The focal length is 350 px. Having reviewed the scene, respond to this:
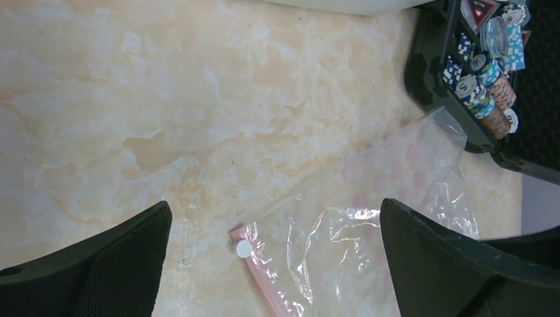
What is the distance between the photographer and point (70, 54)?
0.737ft

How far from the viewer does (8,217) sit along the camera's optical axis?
0.664 feet

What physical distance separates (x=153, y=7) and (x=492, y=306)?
0.27m

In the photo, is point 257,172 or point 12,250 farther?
point 257,172

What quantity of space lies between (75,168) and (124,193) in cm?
3.6

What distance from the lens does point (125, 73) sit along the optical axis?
0.25 metres

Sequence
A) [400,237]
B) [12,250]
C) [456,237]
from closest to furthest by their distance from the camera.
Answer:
1. [456,237]
2. [400,237]
3. [12,250]

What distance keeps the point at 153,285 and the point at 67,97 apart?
159 millimetres

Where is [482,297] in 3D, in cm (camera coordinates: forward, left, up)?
(7.6, -4.5, -3.1)

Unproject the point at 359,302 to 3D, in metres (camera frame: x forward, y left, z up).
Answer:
(0.397, -0.091, -0.166)

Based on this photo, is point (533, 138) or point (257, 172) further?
point (533, 138)

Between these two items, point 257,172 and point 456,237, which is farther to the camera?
point 257,172

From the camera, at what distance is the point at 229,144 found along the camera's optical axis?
0.973 feet

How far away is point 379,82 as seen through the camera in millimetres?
431

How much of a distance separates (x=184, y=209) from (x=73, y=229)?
76mm

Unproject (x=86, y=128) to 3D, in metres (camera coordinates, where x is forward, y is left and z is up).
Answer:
(0.229, 0.129, 0.020)

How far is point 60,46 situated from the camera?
221 millimetres

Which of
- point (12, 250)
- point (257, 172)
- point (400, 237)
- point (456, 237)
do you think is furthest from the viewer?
point (257, 172)

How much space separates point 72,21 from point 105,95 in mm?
51

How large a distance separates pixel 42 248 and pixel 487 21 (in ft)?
1.91

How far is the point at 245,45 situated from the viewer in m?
0.31

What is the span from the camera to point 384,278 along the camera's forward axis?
429 millimetres

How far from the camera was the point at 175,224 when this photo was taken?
265 mm
